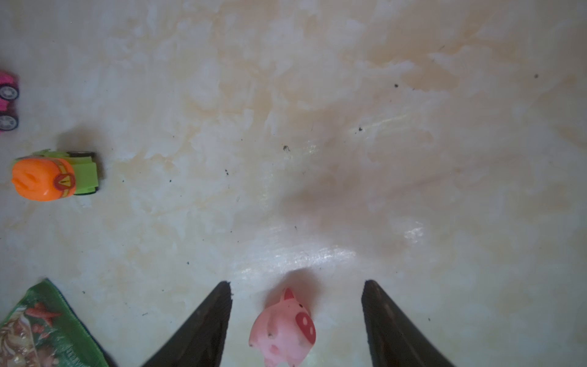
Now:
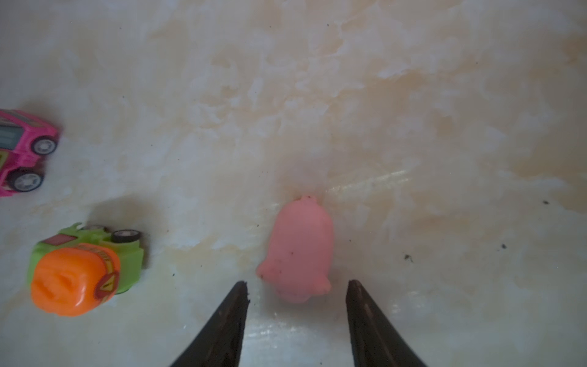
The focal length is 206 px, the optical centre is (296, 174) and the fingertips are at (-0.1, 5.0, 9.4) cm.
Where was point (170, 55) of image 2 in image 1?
out of view
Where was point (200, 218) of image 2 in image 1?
[132, 136]
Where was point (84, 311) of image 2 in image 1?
[50, 199]
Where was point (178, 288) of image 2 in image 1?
[128, 190]
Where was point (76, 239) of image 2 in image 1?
[43, 156]
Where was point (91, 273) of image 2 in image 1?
[48, 172]
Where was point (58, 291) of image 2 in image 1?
[29, 184]
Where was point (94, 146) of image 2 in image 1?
[45, 88]
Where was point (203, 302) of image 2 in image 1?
[147, 198]
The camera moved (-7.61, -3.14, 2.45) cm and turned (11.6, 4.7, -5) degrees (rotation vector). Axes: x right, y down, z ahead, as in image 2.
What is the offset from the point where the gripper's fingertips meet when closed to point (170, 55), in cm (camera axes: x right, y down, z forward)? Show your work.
In image 1: out of view, so can't triangulate
Estimated depth ≈ 12.9 cm
Right of the camera ≈ -7.9 cm
Down from the camera ≈ -7.0 cm
Offset = (right, down, depth) − fingertips = (-7.9, -7.0, 12.9) − (-0.1, 5.0, 9.4) = (-7.8, -12.0, 3.5) cm
Between the fingers? no
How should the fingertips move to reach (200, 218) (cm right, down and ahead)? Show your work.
In image 1: (132, 136)
Lens distortion: small
With the camera's turn undone = (132, 136) rotated by (-11.6, -4.7, 5) degrees = (109, 161)
Shift in x = 109 − 200 = -91 px
Pixels from centre = 109 − 296 = -187 px
Depth = (focal length × move right − pixels from centre × move ahead) / shift = (206 × (-7.61) − (-187) × 2.45) / (-91) = (-1567.66 − (-458.15)) / (-91) = -1109.51 / (-91) = 12.2 cm
Right of the camera = (x − centre x) × depth / focal length = (200 − 296) × 12.2 / 206 = -5.7 cm
Down from the camera = (y − centre y) × depth / focal length = (218 − 174) × 12.2 / 206 = 2.6 cm
Offset = (right, down, depth) − fingertips = (-5.7, 2.6, 12.2) − (-0.1, 5.0, 9.4) = (-5.6, -2.4, 2.8) cm
Between the fingers? no
